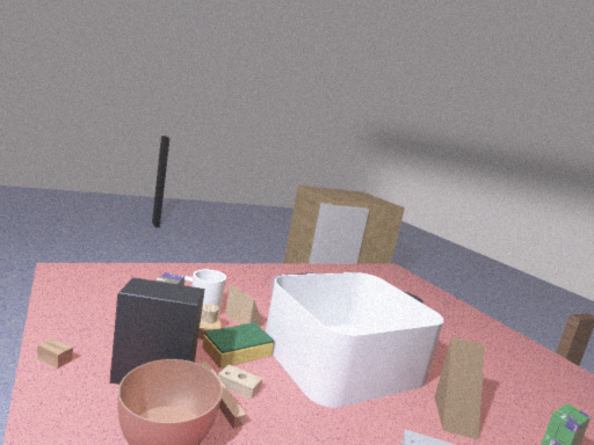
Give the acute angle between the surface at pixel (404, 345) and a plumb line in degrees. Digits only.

0

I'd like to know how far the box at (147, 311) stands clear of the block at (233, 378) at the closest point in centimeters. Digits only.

4.5

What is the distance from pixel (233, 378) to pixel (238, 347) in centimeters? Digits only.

7.3

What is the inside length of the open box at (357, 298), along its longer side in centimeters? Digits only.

27.6

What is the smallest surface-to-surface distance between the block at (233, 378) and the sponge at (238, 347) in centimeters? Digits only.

1.9

